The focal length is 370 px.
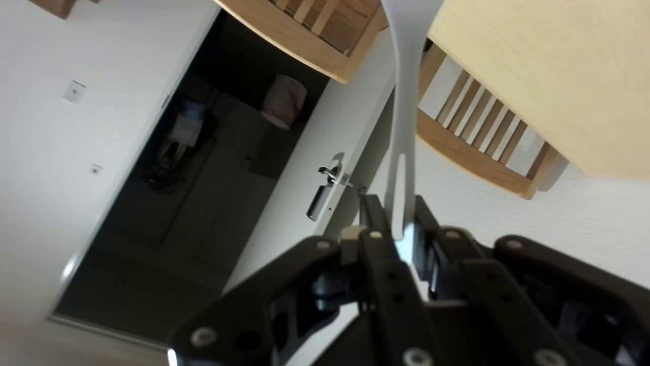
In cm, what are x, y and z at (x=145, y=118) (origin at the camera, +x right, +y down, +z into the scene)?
(-105.9, -37.9, 217.0)

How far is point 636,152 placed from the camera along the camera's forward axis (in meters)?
0.77

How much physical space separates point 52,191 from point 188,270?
2.93 meters

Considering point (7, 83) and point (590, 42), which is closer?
point (590, 42)

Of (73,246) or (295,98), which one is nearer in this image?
(73,246)

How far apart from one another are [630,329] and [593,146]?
2.979 ft

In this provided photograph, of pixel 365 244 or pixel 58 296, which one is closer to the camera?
pixel 365 244

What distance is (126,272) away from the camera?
4263mm

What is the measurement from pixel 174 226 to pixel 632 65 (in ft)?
15.72

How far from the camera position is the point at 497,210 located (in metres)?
1.17

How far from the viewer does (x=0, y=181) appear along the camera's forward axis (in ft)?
6.61

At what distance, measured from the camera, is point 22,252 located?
2.07m

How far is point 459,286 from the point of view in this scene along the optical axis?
0.10 metres

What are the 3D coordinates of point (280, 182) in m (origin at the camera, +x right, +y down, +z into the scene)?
(-0.323, -0.008, 2.561)

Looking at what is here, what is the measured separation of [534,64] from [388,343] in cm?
72.4

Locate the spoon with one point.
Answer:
(406, 101)

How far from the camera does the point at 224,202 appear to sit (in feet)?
15.78

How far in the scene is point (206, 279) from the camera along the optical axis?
488.4 centimetres
